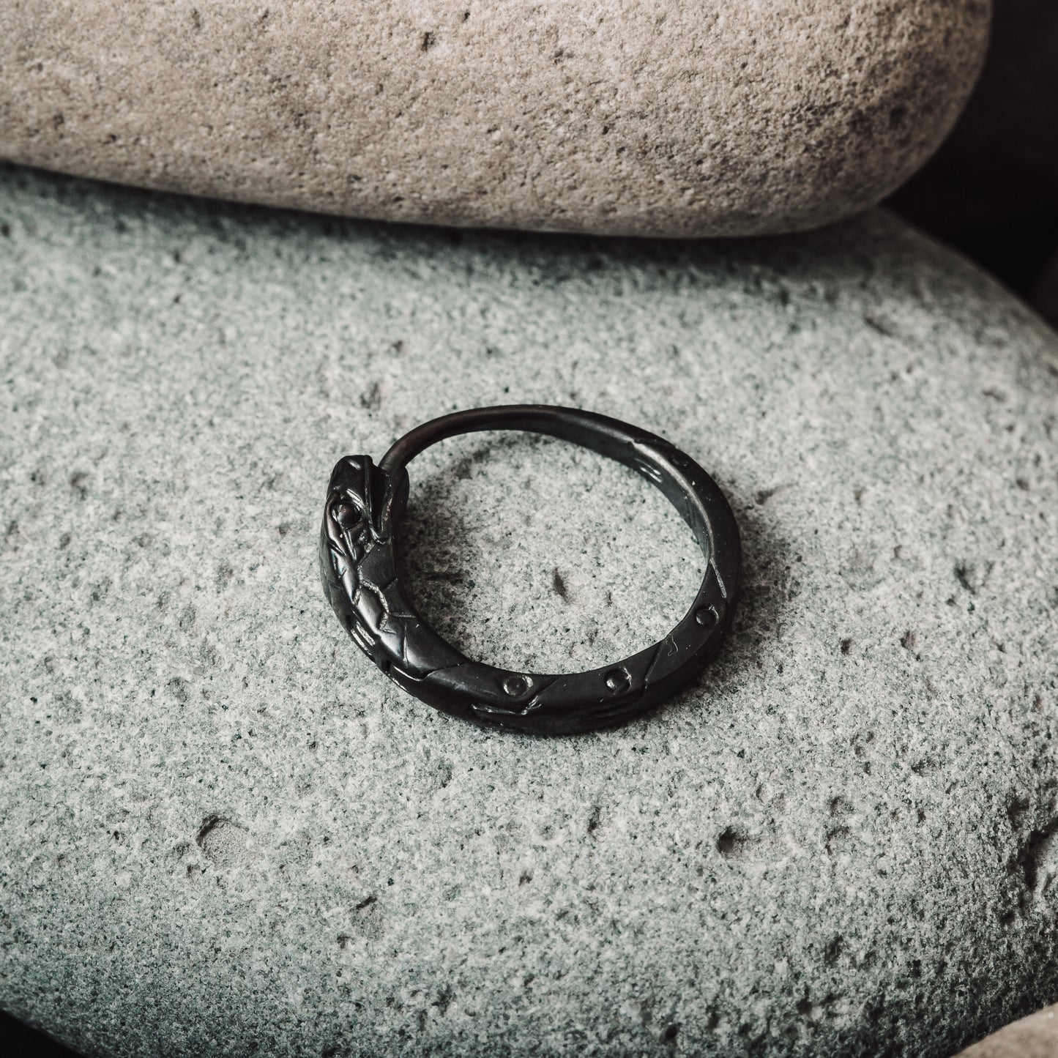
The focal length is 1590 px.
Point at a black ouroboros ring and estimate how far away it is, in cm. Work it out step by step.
Pixel: (485, 684)
Endpoints: (320, 566), (735, 594)
Size in pixels = sqrt((735 - 320)**2 + (594 - 566)**2) = 416 px
Physical size ~ 1.2 cm
Distance from the camera = focal length * physical size / size in pixels = 1590 * 1.2 / 416 = 4.6 cm
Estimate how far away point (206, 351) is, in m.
0.055
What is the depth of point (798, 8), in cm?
5.1
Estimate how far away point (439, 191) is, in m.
0.054
